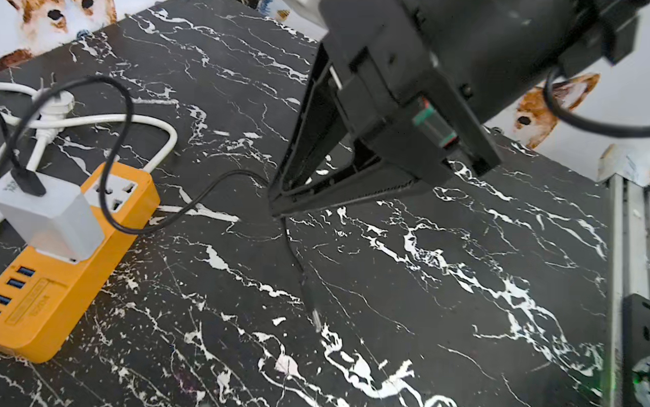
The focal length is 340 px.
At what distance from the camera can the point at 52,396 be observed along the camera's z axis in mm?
226

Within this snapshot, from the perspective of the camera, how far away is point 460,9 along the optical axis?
0.350 feet

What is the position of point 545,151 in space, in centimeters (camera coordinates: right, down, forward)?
(33.5, -7.2, 52.1)

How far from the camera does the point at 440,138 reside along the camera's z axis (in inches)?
4.51

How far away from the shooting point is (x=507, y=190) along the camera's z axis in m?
0.428

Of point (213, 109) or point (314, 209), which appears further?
point (213, 109)

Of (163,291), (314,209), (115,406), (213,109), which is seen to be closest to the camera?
(314,209)

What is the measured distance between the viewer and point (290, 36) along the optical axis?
1.827ft

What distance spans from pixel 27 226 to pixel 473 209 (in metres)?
0.408

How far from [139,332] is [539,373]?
0.339 metres

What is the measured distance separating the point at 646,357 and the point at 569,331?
6.5 centimetres

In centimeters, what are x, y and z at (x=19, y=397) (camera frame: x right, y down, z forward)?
(-20.4, 12.2, 22.2)

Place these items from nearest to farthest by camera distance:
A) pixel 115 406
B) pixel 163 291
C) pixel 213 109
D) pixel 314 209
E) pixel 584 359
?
pixel 314 209
pixel 115 406
pixel 163 291
pixel 584 359
pixel 213 109

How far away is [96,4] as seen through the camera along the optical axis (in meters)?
0.513

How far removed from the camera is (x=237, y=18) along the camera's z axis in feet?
1.857

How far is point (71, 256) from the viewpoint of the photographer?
0.827 ft

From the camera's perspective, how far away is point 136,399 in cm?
23.2

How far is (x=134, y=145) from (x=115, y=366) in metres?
0.218

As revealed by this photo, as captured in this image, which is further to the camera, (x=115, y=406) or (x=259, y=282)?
(x=259, y=282)

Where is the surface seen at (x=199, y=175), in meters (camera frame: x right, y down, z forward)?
(-0.130, -0.026, 0.363)

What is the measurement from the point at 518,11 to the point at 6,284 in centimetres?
32.5

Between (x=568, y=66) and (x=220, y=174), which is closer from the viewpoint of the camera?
(x=568, y=66)

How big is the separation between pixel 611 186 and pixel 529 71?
495mm
